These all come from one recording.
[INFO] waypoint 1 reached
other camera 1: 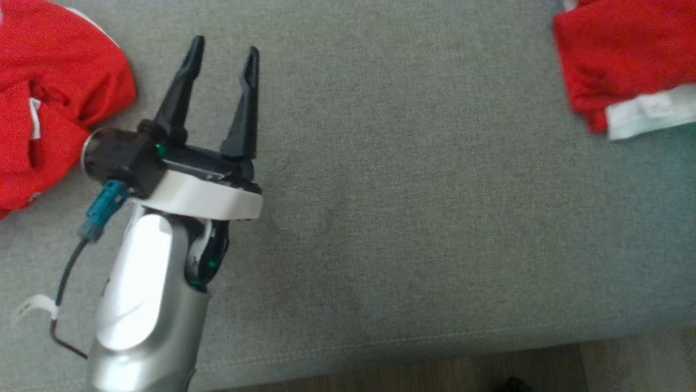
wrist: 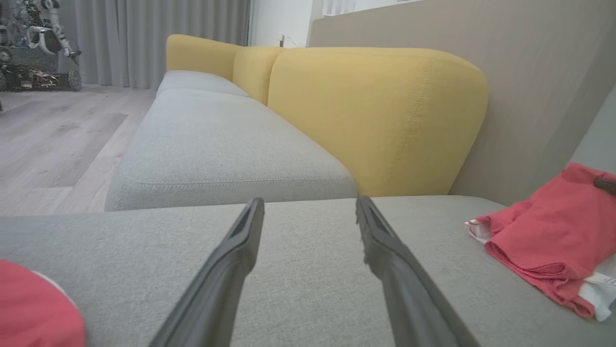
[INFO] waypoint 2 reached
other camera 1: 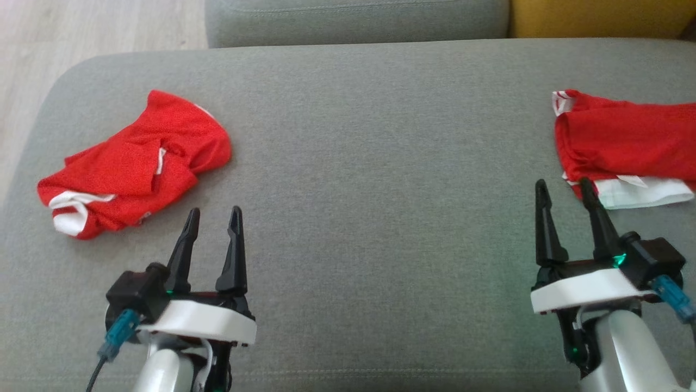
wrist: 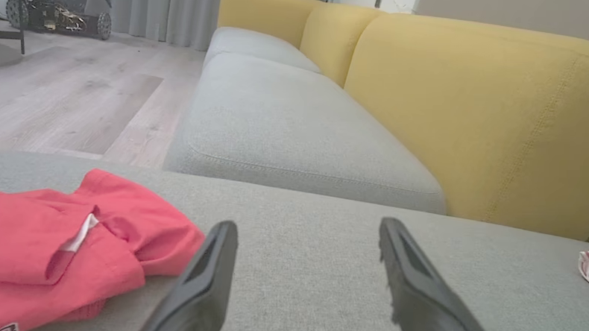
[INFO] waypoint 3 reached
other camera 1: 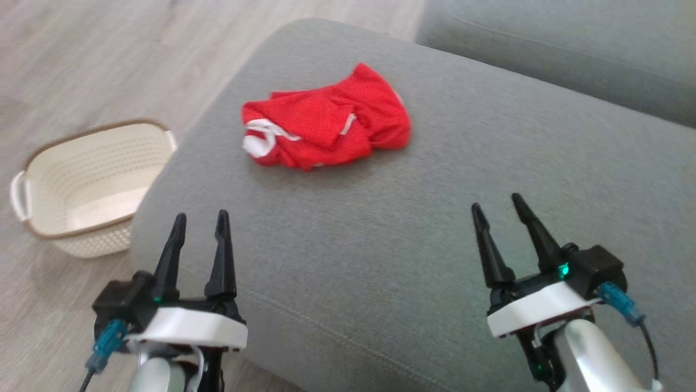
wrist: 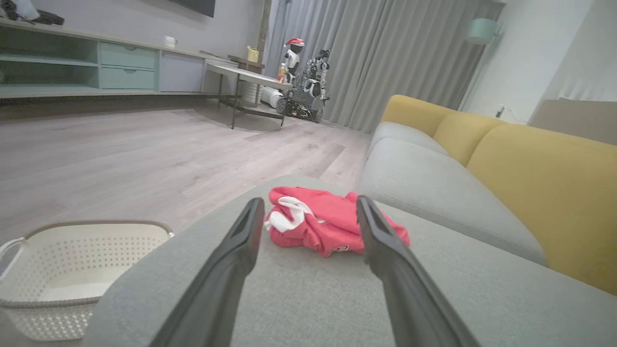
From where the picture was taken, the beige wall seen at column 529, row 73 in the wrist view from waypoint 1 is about 584 millimetres away.
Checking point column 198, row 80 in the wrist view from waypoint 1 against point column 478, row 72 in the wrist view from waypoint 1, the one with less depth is point column 478, row 72 in the wrist view from waypoint 1.
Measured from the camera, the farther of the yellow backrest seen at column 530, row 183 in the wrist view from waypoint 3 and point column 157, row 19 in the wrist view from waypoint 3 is point column 157, row 19 in the wrist view from waypoint 3.
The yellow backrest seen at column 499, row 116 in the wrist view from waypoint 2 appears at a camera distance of 707 millimetres.
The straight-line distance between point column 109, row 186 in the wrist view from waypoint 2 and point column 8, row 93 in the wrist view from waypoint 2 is 1554 millimetres.
